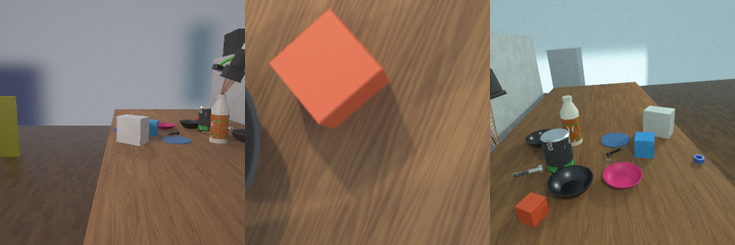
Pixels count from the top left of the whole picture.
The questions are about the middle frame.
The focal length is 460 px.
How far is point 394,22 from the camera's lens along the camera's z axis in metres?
0.268

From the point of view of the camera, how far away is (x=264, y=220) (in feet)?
0.883

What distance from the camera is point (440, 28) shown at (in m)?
0.265

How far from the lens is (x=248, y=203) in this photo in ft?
0.889

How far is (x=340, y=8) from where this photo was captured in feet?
0.893
